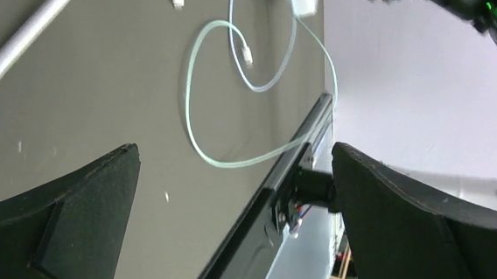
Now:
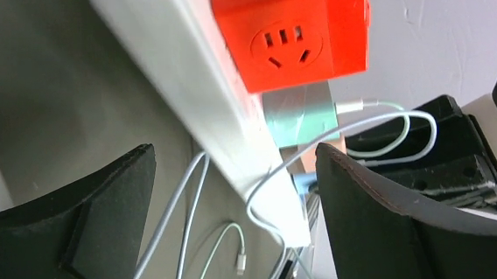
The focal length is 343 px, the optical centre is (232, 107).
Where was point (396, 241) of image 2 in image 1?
on the gripper
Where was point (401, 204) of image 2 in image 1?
on the gripper
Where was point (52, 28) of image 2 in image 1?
out of view
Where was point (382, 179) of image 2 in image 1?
on the gripper
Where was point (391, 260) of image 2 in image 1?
on the gripper
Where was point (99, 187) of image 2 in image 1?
on the gripper
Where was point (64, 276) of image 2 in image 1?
on the gripper
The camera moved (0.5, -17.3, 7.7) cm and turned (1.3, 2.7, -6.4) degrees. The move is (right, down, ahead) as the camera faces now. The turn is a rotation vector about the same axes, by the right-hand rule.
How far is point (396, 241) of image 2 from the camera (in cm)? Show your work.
Match in image 1: it moves with the camera, so can't triangulate
Estimated depth ≈ 7.3 cm
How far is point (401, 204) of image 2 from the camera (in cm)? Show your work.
Match in image 1: it moves with the camera, so can't triangulate
Estimated depth ≈ 8.1 cm
